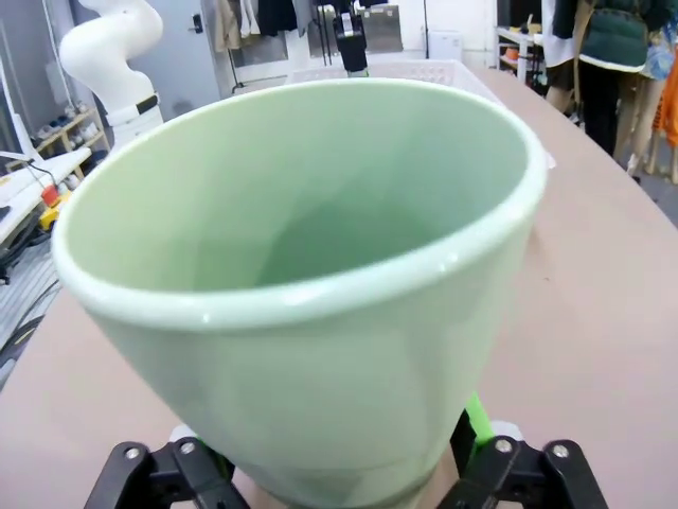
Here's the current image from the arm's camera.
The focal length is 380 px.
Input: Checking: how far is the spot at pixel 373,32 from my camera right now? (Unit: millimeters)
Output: approximately 3289 millimeters
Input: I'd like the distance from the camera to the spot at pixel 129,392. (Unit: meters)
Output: approximately 0.212 meters
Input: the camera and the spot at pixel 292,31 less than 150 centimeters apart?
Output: no
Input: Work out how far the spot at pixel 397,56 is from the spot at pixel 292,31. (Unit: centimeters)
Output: approximately 108.6 centimeters
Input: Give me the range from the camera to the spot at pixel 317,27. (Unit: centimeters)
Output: approximately 329.9 centimeters
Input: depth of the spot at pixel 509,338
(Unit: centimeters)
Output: approximately 21.3 centimeters
